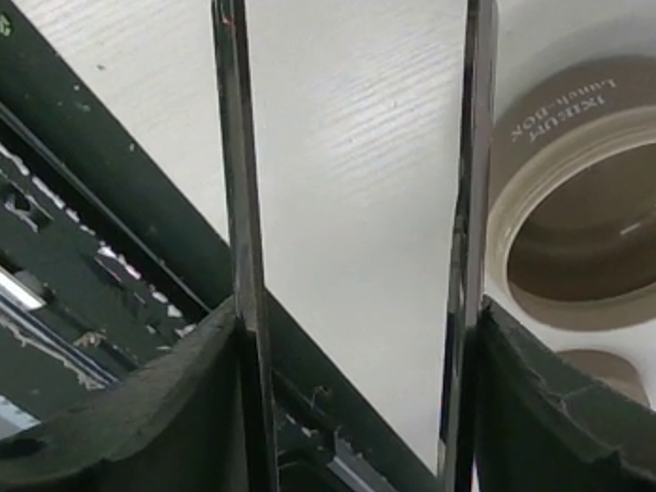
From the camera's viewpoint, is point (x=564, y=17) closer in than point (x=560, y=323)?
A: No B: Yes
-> B
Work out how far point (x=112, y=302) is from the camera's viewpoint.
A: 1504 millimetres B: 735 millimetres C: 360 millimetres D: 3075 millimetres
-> C
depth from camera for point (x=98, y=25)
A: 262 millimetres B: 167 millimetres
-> A
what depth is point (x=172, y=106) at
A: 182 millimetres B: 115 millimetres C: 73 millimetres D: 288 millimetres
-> D
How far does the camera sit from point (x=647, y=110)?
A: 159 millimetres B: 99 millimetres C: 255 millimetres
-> C
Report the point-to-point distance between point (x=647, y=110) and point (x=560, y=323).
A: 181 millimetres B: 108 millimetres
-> B
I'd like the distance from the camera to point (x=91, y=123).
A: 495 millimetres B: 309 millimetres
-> B
